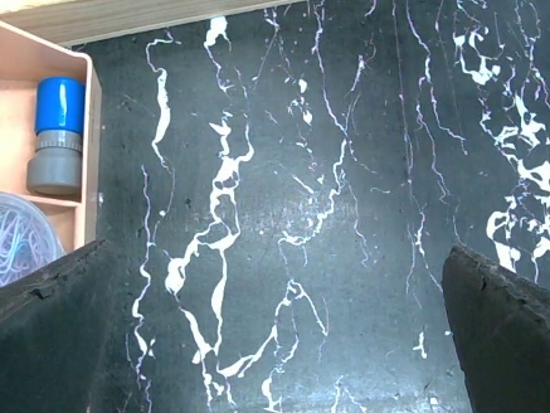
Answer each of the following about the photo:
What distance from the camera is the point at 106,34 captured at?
33.5 cm

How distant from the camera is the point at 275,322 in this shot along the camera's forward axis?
1.093 ft

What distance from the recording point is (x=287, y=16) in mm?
366

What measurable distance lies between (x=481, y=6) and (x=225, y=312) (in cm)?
28.7

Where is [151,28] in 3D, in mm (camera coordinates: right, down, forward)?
(-78, -114, 345)

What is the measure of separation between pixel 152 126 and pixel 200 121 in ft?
0.10

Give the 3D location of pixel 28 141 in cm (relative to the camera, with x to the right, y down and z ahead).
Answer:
(-14.4, -3.8, 31.9)

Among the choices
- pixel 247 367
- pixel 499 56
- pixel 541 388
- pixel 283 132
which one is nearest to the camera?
pixel 541 388

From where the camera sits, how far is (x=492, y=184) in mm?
373

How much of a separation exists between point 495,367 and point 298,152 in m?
0.25

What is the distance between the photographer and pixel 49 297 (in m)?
0.11

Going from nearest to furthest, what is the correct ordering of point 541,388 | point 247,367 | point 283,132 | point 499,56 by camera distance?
point 541,388, point 247,367, point 283,132, point 499,56

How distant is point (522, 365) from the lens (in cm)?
10.0

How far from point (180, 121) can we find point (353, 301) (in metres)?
0.16

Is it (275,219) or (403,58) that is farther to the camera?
(403,58)

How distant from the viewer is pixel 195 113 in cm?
34.5

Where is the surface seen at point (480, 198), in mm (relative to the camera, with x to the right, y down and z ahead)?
(141, -6, 370)

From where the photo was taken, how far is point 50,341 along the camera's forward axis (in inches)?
4.31

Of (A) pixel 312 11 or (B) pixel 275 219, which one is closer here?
(B) pixel 275 219

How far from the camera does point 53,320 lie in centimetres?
11.0

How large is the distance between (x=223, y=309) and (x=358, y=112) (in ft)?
0.51

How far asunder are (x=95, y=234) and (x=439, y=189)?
0.22 m

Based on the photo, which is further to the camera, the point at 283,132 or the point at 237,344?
the point at 283,132
